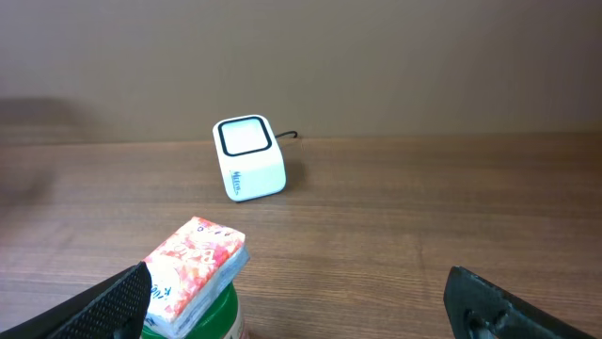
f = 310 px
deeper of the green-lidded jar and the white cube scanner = The white cube scanner
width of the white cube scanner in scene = 9 centimetres
